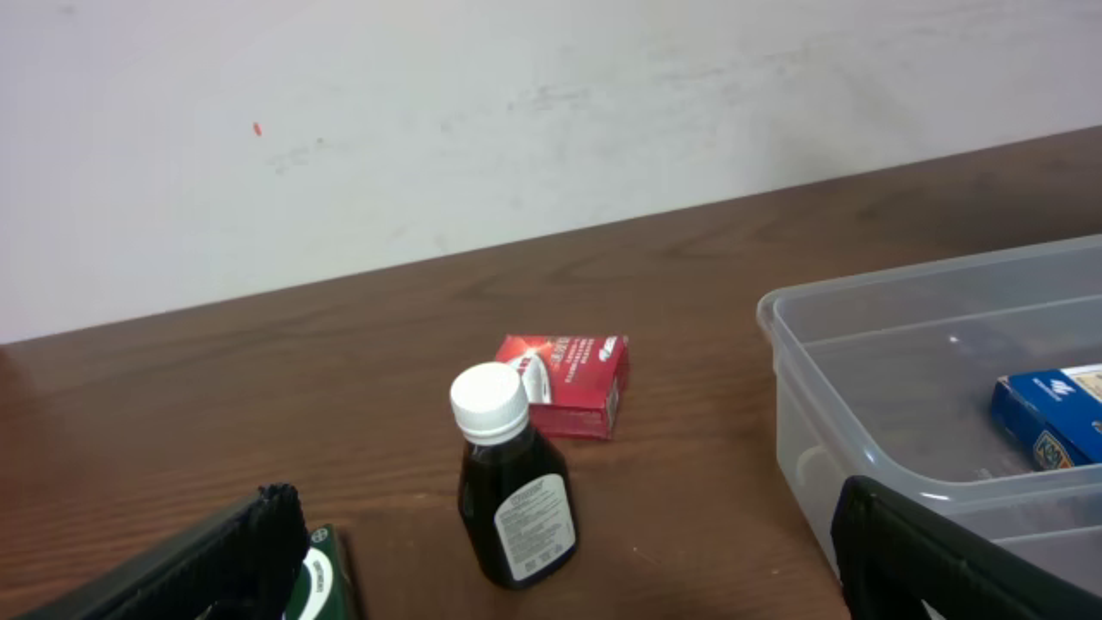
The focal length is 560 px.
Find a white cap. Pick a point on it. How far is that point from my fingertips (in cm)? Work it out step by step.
Where the fingertips would meet: at (549, 509), depth ≈ 9.5 cm
White cap: at (488, 390), depth ≈ 22.1 cm
Forward = object depth − fingertip depth = 22.1 − 9.5 = 12.6 cm
Right of the fingertips ≈ -2.6 cm
Down from the fingertips ≈ -0.3 cm
Total distance = √(forward² + right² + down²) = √(12.6² + (-2.6)² + (-0.3)²) = 12.9 cm
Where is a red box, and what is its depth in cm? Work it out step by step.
Pixel: (572, 367)
Edges: (563, 336), (563, 436)
Apparent size = 436 − 336 = 100 px
True size ≈ 6.7 cm
Depth = focal length × true size ÷ apparent size = 560 × 6.7 ÷ 100 = 37.5 cm
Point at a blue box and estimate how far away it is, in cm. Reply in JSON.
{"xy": [1046, 402], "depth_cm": 26.7}
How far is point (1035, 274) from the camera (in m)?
0.27
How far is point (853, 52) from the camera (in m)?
0.55
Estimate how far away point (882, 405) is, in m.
0.30
